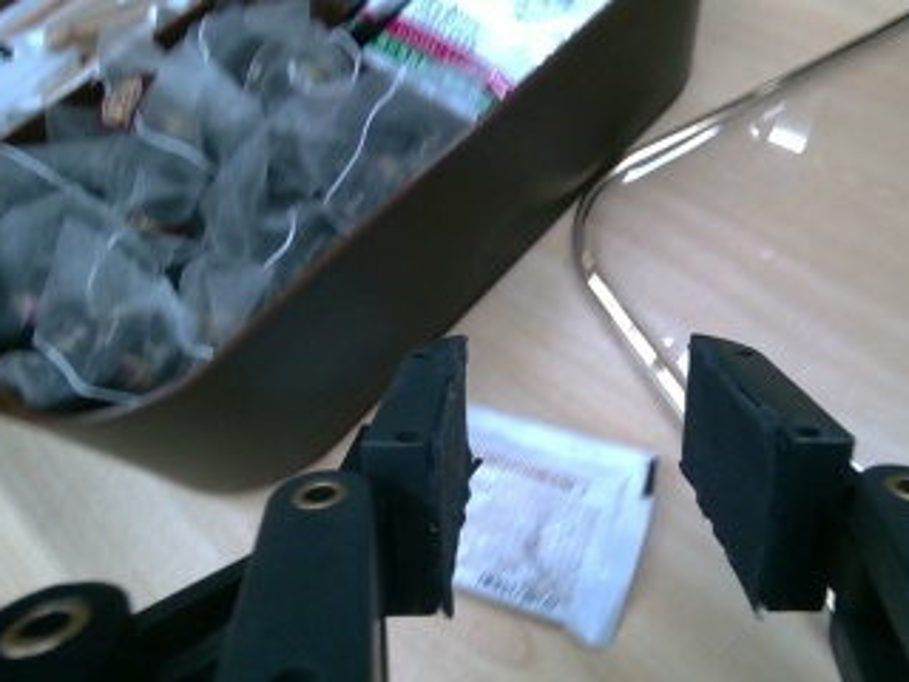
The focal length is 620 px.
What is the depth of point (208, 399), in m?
0.13
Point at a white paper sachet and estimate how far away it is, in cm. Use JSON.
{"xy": [552, 538], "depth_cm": 16.4}
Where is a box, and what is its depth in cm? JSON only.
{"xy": [225, 430], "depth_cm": 14.4}
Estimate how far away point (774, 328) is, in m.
0.18
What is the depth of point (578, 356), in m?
0.19
